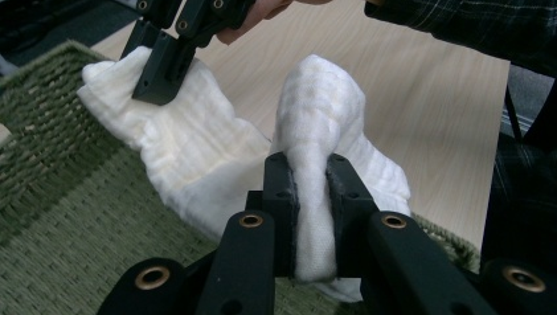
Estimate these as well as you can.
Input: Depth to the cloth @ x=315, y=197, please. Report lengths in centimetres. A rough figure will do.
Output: 9
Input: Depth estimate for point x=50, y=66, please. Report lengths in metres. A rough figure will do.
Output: 0.26
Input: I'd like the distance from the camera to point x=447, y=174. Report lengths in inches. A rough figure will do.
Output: 14
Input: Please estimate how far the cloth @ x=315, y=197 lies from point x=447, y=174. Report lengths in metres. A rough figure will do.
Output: 0.33
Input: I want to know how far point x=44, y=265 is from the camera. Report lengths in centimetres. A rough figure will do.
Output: 26
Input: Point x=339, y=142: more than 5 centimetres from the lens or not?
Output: yes
